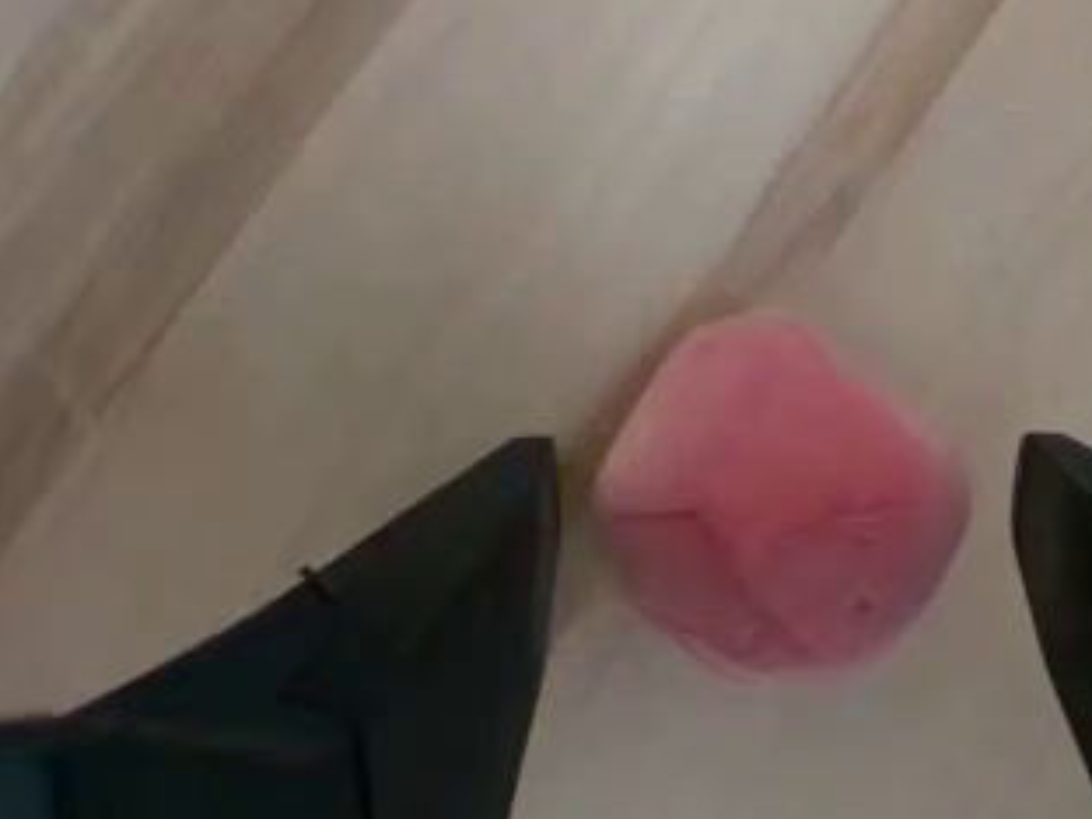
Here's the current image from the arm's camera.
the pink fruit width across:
37 millimeters
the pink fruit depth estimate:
109 millimeters
